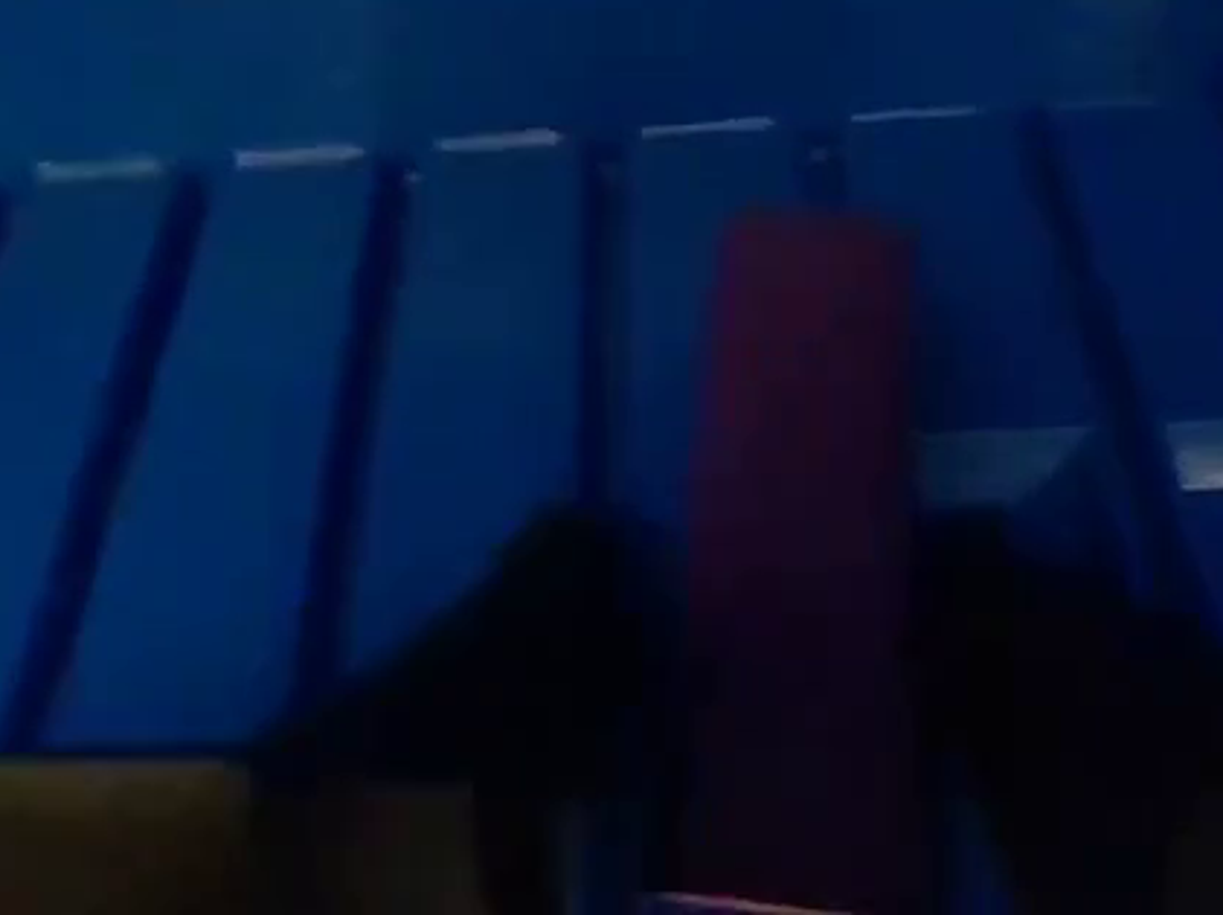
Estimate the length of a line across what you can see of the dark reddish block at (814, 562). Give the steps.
True size: about 2.1 cm
Endpoints: (693, 557), (905, 567)
Apparent size = sqrt((905 - 693)^2 + (567 - 557)^2) = 212 px
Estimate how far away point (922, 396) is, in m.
0.109
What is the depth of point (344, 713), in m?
0.061
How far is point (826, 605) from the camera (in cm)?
9.0
